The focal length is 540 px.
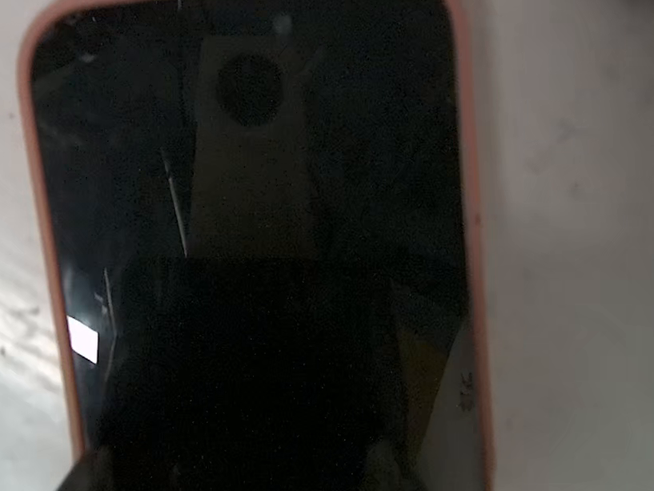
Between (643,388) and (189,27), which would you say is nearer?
(189,27)

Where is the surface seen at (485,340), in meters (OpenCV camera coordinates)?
(0.027, 0.015, 0.104)

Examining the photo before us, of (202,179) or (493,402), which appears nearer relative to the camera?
(202,179)

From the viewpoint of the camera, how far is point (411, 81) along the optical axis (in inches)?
3.36

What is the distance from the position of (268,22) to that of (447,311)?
54 millimetres

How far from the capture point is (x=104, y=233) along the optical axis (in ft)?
0.278

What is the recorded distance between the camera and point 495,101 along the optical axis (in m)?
0.092

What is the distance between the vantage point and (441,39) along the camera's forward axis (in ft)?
0.275

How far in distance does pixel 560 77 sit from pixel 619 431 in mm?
63

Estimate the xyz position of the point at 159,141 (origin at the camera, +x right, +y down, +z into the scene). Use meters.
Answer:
(-0.027, -0.016, 0.082)

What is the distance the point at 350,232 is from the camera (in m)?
0.092

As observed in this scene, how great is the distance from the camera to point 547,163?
0.319 ft

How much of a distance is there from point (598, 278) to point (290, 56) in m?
0.066

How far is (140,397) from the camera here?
93 millimetres

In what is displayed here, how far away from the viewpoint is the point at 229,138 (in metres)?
0.084

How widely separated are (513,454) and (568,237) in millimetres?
39

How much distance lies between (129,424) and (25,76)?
0.189 feet

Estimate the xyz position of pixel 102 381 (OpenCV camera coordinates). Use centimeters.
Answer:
(-3.9, 2.2, 9.1)

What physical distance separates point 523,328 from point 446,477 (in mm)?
29

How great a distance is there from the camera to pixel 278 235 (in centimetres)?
9.0

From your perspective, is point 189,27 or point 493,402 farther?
point 493,402
